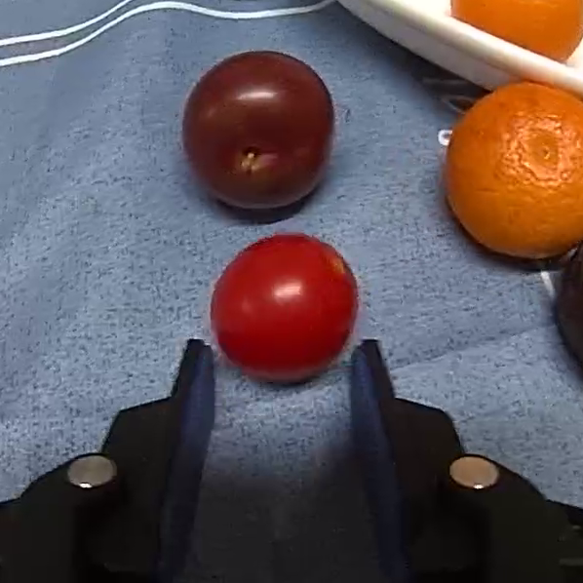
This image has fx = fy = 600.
**Question:** A graduated filter darkens the photo progressively toward its top edge. Which of the orange seen at (529,158) or the red tomato seen at (286,303) gets darkened more?
A. the orange
B. the red tomato
**Answer:** A. the orange

**Question:** A guess about which side of the red tomato seen at (286,303) the orange seen at (529,158) is on turned out incorrect. Which side was guessed, left or right?
A. left
B. right
**Answer:** A. left

**Question:** In Hebrew reading order, which of the red tomato seen at (286,303) or the orange seen at (529,158) would be read last?
A. the red tomato
B. the orange
**Answer:** A. the red tomato

